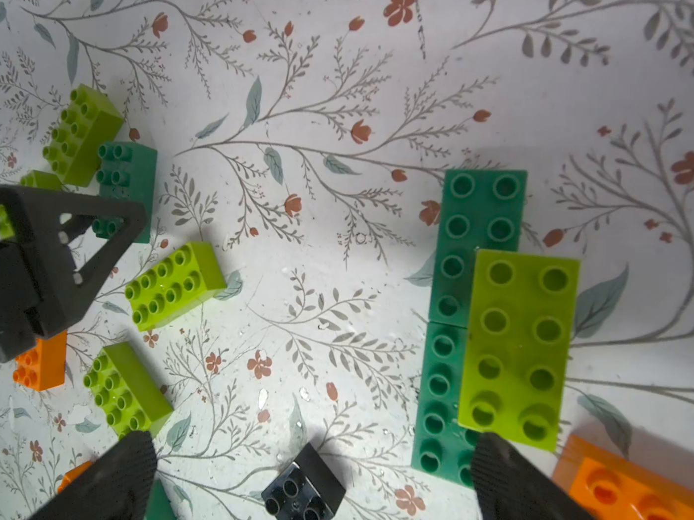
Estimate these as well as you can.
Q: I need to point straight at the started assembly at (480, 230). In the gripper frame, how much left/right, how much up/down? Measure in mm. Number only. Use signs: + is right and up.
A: 67, 38
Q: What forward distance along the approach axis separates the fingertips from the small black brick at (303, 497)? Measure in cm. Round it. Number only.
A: 4
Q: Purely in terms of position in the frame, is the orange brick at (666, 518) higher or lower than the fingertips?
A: lower
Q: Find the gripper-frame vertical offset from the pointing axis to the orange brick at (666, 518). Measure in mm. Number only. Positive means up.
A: -39
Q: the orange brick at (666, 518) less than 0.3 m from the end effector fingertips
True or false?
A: true
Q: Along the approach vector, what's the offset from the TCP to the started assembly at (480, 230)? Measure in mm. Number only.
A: 66
